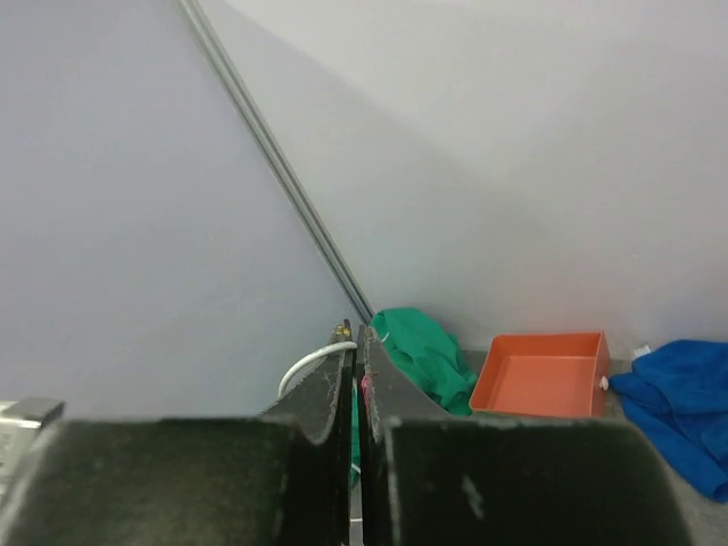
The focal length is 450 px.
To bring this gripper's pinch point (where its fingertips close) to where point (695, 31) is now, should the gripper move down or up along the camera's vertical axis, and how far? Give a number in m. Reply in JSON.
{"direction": "up", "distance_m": 0.287}

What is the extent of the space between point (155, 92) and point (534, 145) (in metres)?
0.64

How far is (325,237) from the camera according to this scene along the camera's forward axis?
3.360 ft

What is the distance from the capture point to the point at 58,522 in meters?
0.03

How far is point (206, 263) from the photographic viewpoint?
2.734ft

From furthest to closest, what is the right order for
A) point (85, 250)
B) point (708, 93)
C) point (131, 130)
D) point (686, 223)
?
point (131, 130) > point (85, 250) > point (686, 223) > point (708, 93)

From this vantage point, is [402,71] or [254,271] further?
[254,271]

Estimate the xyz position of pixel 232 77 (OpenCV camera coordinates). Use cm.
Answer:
(-25.5, -38.8, 87.4)

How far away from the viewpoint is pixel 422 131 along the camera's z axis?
735mm

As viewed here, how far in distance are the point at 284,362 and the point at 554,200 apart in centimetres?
61.3

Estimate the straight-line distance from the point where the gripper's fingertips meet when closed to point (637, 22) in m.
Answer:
0.57

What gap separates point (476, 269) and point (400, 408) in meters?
0.81

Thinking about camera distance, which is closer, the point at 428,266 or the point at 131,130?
the point at 131,130

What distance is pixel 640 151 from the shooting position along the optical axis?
58.2 cm

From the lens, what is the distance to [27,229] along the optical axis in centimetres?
63.4

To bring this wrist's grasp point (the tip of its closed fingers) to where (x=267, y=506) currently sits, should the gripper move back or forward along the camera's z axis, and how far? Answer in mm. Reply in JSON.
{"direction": "back", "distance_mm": 118}

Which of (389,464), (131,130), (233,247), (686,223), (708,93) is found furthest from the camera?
(233,247)

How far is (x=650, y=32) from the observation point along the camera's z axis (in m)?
0.50

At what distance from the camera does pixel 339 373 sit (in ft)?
0.33

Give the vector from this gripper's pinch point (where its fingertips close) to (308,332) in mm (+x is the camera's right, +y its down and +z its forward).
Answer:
(-117, 111, 854)

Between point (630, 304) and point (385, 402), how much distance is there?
779 mm

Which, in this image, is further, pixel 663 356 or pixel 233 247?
pixel 233 247

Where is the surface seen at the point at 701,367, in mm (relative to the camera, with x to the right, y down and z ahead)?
(503, 139, 652)

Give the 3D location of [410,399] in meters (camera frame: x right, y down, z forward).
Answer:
(0.009, 0.024, 0.085)

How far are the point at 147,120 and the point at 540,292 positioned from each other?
763 mm

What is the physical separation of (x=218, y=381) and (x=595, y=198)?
28.17 inches

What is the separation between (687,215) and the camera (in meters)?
0.60
